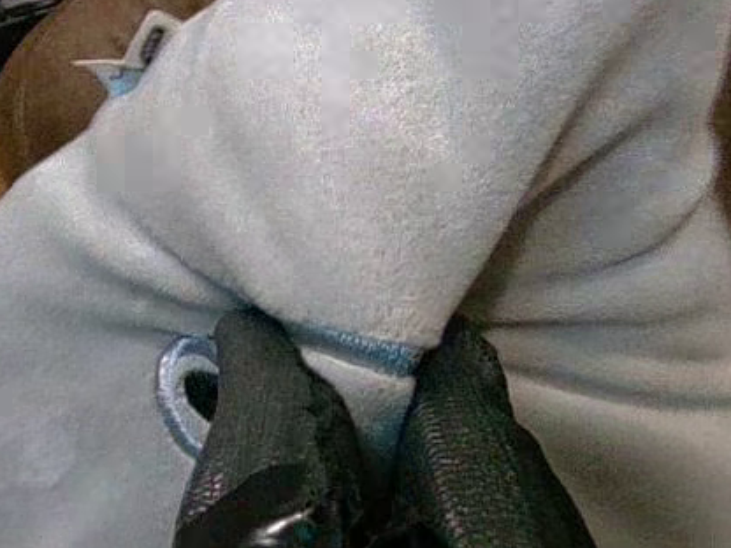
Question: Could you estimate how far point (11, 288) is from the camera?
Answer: 11.9 cm.

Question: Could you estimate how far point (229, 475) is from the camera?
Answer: 6.4 cm.

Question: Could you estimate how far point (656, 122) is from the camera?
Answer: 9.2 cm.

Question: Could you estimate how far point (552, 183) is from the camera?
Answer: 9.0 cm.

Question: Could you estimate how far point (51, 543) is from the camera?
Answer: 10.7 cm.

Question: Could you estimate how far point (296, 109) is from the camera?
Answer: 8.5 cm.

